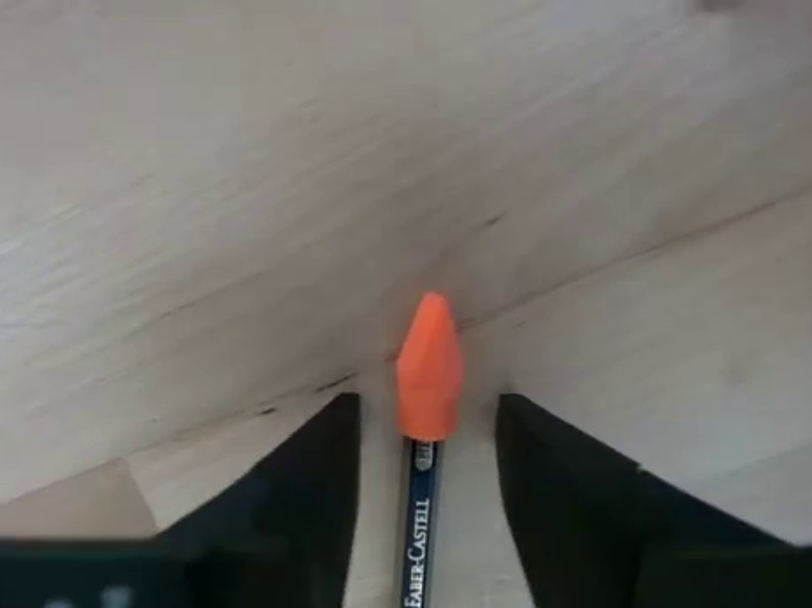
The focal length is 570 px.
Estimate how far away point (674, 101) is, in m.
0.102
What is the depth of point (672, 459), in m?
0.114
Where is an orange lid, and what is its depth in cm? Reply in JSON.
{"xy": [429, 362], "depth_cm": 10.4}
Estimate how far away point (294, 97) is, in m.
0.103
